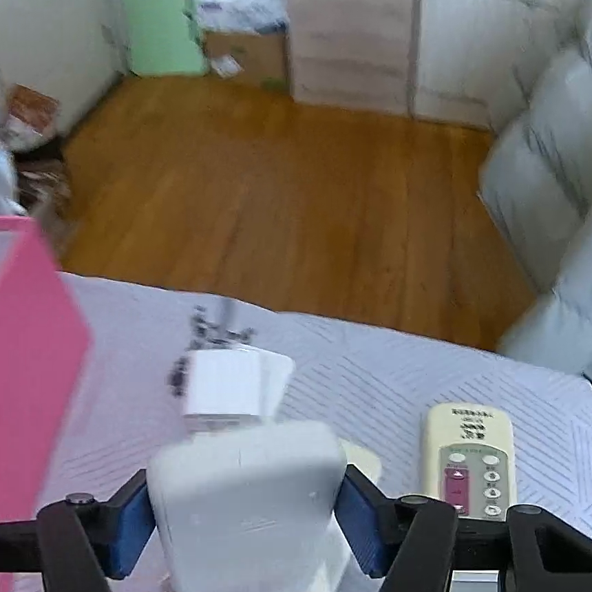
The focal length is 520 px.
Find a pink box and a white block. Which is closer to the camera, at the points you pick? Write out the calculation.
Pink box: at (10, 396), depth: about 24.8 cm
White block: at (230, 382), depth: about 28.5 cm
Compare the depths: 24.8 < 28.5
Answer: pink box
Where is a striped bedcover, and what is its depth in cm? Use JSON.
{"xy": [389, 368], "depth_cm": 31.3}
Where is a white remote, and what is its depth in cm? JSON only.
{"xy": [251, 506], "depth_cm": 12.1}
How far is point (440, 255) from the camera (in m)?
1.336
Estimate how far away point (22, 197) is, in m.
1.428
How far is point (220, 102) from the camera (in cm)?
191.1
